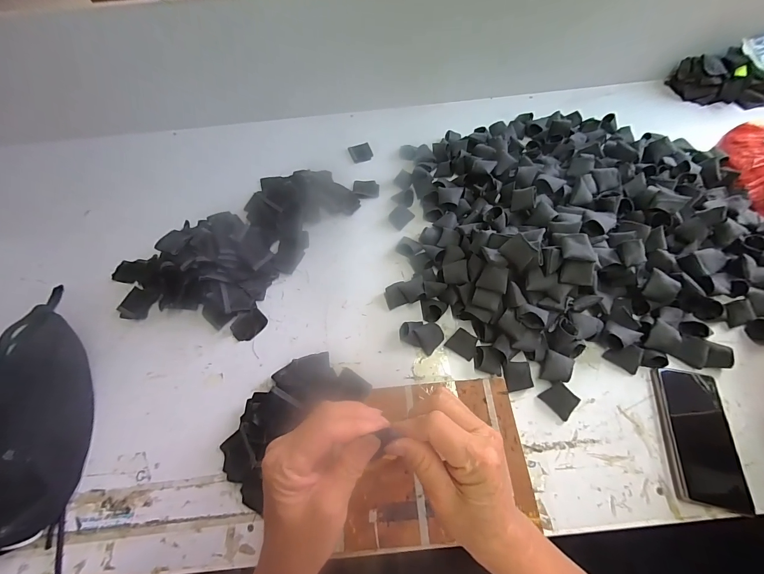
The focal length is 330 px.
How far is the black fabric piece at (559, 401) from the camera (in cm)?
44.2
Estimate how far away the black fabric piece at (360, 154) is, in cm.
72.7
